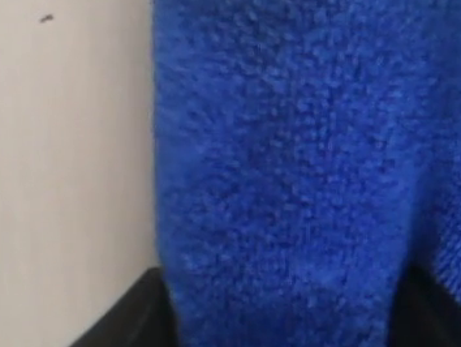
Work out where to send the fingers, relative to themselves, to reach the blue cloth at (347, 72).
Right 0.9 cm, up 4.9 cm, back 1.0 cm

